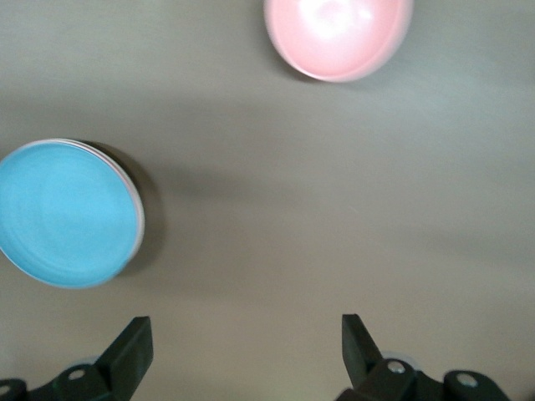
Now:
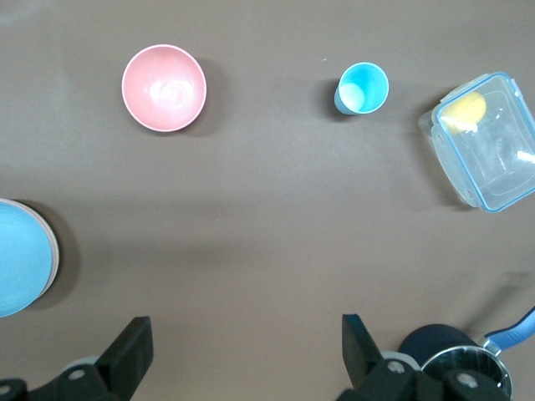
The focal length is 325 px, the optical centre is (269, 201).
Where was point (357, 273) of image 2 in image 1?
[516, 304]
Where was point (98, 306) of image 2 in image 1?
[181, 285]
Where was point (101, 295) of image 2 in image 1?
[187, 274]
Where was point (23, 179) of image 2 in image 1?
[102, 114]
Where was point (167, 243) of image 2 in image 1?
[280, 228]
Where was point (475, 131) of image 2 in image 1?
out of view
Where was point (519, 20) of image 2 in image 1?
out of view
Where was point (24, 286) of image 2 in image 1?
[99, 252]
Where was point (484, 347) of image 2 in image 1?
out of view
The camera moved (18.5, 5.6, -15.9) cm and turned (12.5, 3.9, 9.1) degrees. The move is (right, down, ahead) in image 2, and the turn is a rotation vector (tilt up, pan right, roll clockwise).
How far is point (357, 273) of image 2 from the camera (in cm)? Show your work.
Same point in image 1: (516, 304)
Lens distortion: small
With the camera's turn undone = (516, 304) rotated by (-12.5, -3.9, -9.1) degrees = (520, 339)
Parallax in x = 520 - 357 = 163 px
Pixels from centre = 520 - 269 = 251 px
Depth = (focal length * move right - pixels from centre * move ahead) / parallax = (325 * 18.5 - 251 * (-15.9)) / 163 = (6012.5 - (-3990.9)) / 163 = 10003.4 / 163 = 61.4 cm
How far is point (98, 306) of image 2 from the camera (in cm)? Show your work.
Same point in image 1: (181, 285)
Lens distortion: small
With the camera's turn undone = (181, 285) rotated by (-12.5, -3.9, -9.1) degrees = (170, 386)
Parallax in y = 386 - 306 = 80 px
Pixels from centre = 386 - 201 = 185 px
Depth = (focal length * move down - pixels from centre * move ahead) / parallax = (325 * 5.6 - 185 * (-15.9)) / 80 = (1820 - (-2941.5)) / 80 = 4761.5 / 80 = 59.5 cm
